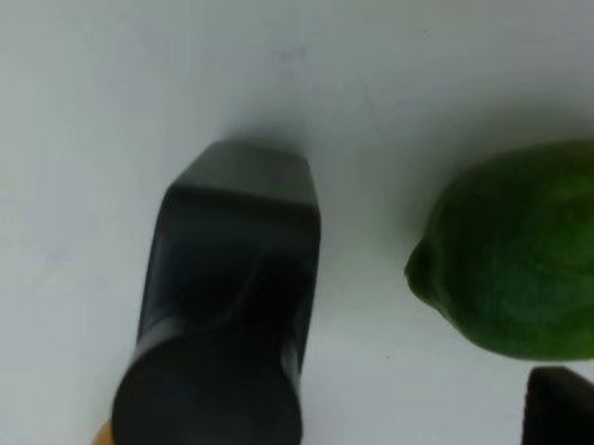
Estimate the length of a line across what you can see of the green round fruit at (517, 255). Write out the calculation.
Real size ≈ 6.0 cm
Edges: (517, 152), (517, 357)
Apparent size = 357 - 152 = 205 px
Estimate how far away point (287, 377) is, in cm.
12.2
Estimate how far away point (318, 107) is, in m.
0.25
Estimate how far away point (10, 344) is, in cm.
26.9
